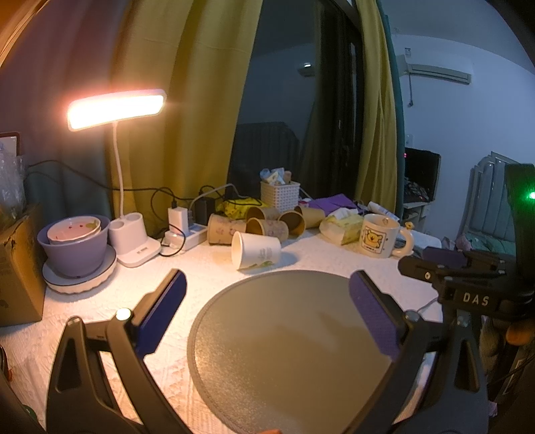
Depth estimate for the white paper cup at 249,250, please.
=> about 35.7 cm
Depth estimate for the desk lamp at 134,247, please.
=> about 37.1 cm
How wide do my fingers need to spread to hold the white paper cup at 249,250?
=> about 5.7 cm
